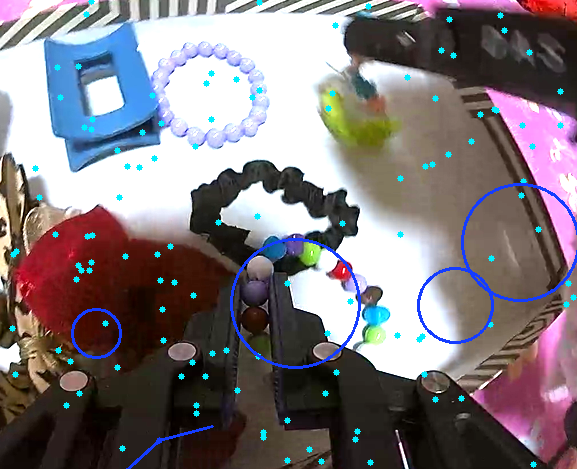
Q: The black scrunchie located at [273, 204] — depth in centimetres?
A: about 16.1 cm
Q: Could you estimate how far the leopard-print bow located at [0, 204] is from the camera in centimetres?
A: about 9.5 cm
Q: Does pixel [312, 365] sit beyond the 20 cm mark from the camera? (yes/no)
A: no
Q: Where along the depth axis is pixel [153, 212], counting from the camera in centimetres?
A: about 14.4 cm
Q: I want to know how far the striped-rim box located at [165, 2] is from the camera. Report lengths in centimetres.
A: about 15.0 cm
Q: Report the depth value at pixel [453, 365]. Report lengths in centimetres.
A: about 16.1 cm
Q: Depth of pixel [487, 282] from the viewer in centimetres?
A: about 18.3 cm
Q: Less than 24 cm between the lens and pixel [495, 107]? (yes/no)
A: yes
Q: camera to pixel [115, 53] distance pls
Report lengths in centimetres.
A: about 13.6 cm
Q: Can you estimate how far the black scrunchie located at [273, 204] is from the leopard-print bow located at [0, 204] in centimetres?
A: about 11.8 cm
